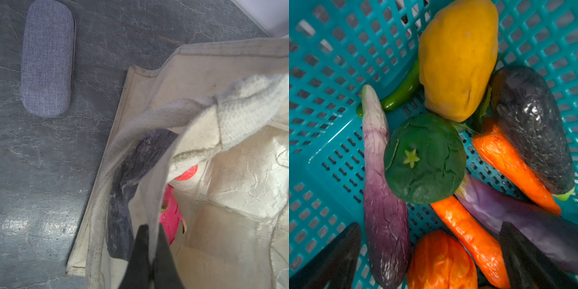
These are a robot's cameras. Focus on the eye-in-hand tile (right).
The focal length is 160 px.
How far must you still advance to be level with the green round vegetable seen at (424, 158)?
3.0 centimetres.
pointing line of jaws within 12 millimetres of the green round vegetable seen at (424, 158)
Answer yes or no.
No.
